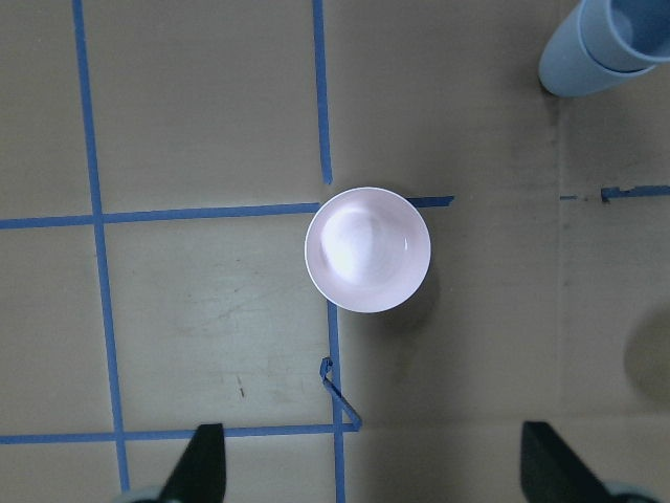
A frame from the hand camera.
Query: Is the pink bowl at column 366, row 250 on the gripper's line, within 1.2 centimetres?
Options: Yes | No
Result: No
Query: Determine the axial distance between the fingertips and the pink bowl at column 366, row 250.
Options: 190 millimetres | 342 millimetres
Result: 342 millimetres
